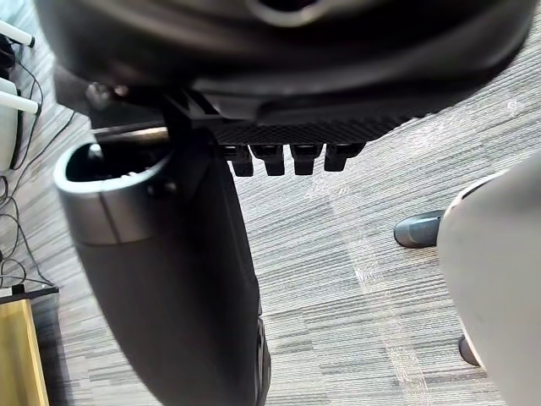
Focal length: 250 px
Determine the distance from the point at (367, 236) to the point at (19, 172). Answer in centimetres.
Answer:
172.3
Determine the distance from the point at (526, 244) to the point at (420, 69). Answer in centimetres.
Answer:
17.7
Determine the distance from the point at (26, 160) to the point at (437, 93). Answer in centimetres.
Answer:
178.8
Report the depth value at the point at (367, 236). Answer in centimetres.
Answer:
57.1
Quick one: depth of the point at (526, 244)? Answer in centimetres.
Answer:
15.7
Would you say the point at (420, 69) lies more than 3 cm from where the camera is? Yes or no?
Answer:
Yes.
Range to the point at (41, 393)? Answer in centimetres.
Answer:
94.8
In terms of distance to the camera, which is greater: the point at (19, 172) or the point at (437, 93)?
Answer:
point at (19, 172)
